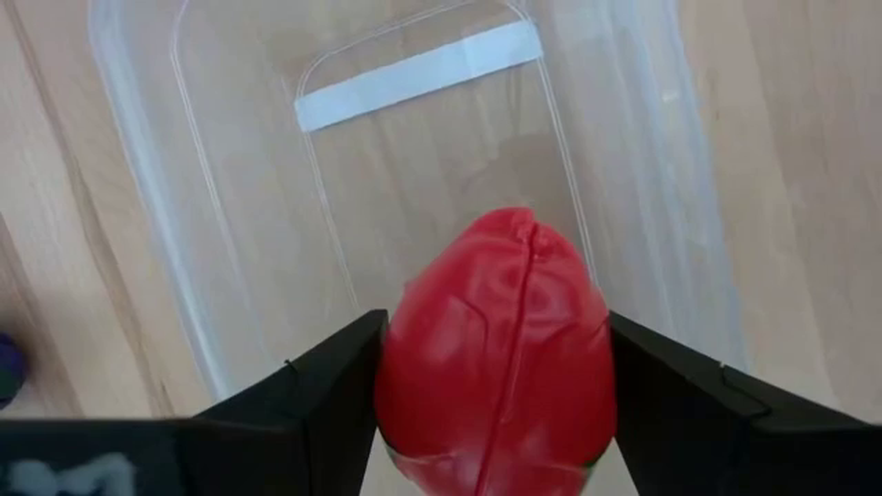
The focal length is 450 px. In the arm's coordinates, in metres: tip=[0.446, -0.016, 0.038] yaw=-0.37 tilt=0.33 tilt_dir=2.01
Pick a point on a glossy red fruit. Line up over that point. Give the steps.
Glossy red fruit: at (494, 394)
Spot straight below the gripper: (486, 325)
Offset right in the picture ≈ 0.007 m
Offset up in the picture ≈ -0.001 m
Picture right, in the arm's axes = (cos(yaw), sin(yaw)) = (cos(-0.37), sin(-0.37)) = (0.932, -0.362)
Picture up, in the arm's axes = (-sin(yaw), cos(yaw)) = (0.362, 0.932)
Move = offset right * picture right + offset up * picture up = 0.007 * (0.932, -0.362) + (-0.001) * (0.362, 0.932) = (0.006, -0.003) m
Target = tip + move = (0.446, -0.016) + (0.006, -0.003) = (0.452, -0.019) m
Length of the move = sqrt(0.006^2 + (-0.003)^2) = 0.007 m
Lined up before the move (within 0.02 m)? 0.007 < 0.02, so yes
